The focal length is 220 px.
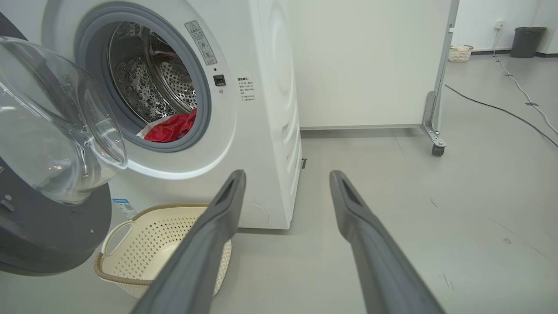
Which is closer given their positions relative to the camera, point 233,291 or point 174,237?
point 233,291

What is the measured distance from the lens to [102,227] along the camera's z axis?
0.356 metres

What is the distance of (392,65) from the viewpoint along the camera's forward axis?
873mm

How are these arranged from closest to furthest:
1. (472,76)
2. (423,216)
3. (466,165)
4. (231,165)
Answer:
(231,165), (423,216), (466,165), (472,76)

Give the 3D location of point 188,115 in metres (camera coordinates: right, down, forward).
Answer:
(-0.268, -0.169, 0.642)

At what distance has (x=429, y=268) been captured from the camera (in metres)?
0.519

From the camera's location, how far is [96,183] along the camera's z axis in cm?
33.4

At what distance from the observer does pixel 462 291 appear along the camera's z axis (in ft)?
1.520

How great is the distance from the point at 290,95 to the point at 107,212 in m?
0.563

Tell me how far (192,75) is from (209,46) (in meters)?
0.070

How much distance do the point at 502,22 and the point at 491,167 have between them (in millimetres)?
2475

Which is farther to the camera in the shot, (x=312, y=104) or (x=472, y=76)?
(x=472, y=76)

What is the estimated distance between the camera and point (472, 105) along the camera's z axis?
1281mm

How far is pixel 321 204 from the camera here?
756 mm

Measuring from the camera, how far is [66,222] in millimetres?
292

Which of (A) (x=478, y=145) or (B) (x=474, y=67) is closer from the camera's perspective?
(A) (x=478, y=145)

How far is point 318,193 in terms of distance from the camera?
810 mm

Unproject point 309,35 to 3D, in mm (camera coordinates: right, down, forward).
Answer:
(124, -549, 856)

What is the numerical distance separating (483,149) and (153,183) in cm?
128.1

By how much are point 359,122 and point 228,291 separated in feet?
2.948

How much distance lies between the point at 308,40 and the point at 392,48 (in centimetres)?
33.3

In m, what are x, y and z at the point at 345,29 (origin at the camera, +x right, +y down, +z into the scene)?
(0.260, -0.552, 0.826)

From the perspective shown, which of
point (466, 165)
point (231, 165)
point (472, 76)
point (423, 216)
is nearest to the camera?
point (231, 165)
